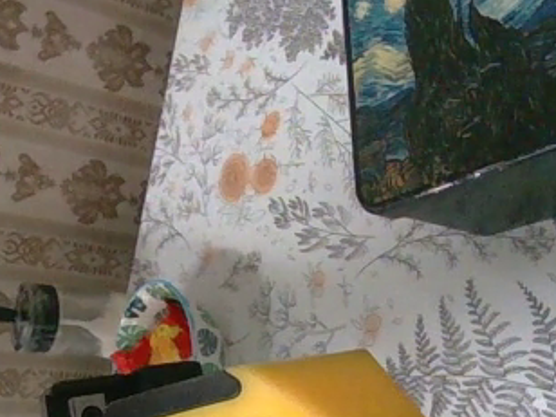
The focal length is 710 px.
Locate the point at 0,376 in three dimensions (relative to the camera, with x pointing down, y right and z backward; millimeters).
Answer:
(173, -288, -698)

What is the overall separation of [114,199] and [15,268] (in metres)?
0.13

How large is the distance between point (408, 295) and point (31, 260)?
442mm

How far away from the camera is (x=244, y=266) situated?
543 millimetres

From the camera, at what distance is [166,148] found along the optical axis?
2.194 feet

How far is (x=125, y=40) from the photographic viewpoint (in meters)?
0.75

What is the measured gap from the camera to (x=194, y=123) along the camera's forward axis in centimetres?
64.0

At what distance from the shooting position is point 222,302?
0.56 metres

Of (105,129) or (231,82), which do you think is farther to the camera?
(105,129)

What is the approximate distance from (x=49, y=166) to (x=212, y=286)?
0.25m

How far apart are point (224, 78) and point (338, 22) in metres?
0.14

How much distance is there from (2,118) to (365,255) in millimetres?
416

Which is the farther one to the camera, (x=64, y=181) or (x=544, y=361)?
(x=64, y=181)

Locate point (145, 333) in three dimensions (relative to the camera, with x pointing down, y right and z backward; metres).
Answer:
(0.102, -0.109, -0.565)

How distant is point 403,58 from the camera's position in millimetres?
331

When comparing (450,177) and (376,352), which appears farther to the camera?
(376,352)

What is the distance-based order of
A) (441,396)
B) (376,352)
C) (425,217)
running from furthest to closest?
(376,352) > (441,396) > (425,217)

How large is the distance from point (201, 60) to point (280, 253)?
0.737ft

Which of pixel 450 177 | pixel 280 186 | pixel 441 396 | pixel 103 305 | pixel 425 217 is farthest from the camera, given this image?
pixel 103 305

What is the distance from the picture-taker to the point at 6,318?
1.921 ft

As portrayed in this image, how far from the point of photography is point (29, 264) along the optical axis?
70.7cm

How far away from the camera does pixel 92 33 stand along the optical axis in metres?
0.73

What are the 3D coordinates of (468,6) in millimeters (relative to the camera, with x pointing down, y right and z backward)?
(-83, 78, -308)
